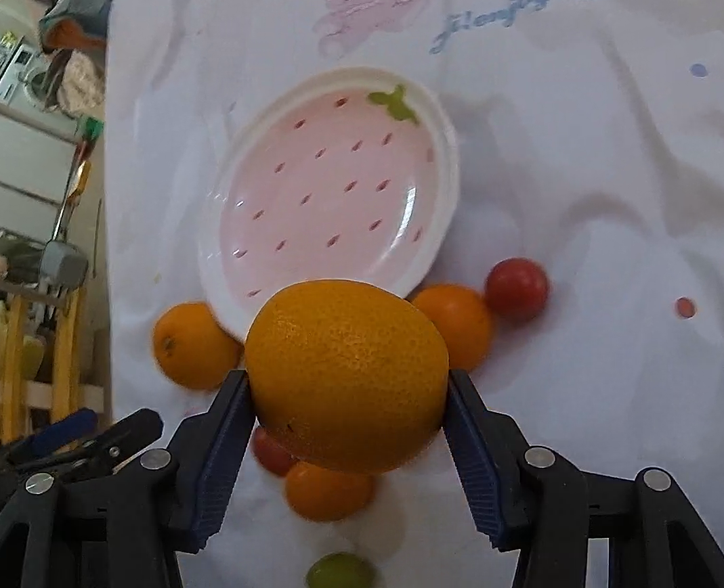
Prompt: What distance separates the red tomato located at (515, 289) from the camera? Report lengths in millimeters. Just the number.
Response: 175

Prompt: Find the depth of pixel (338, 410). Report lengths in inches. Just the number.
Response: 3.9

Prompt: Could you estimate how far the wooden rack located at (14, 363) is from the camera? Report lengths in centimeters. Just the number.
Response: 114.7

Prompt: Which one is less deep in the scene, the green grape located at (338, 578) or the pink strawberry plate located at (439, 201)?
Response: green grape

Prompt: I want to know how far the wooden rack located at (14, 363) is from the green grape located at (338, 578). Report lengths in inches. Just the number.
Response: 63.8

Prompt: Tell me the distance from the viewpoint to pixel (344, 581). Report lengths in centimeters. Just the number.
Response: 17.0

